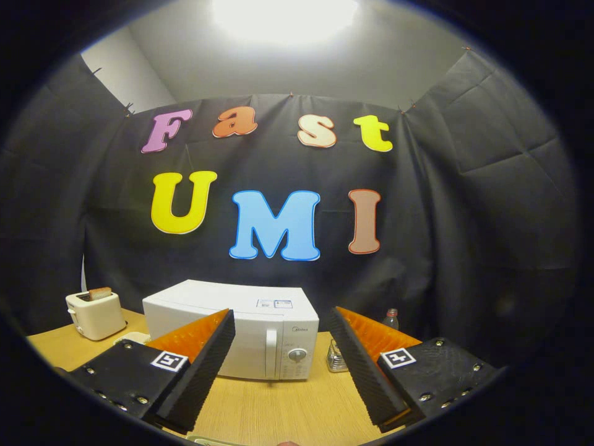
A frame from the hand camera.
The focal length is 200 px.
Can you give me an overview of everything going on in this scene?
A wide-angle view shows two gripper fingers with orange parts and square markers reaching over a wooden table that holds kitchen appliances and a few small items. A black cloth hangs behind the table, decorated with large colorful letters. A bright light shines from the ceiling.
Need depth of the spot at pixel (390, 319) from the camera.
414 mm
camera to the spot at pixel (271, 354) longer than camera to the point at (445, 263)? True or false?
false
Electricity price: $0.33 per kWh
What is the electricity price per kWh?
$0.33 per kWh
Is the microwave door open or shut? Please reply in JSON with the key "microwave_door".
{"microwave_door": "shut"}
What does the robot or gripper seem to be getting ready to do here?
Possibly operate the microwave
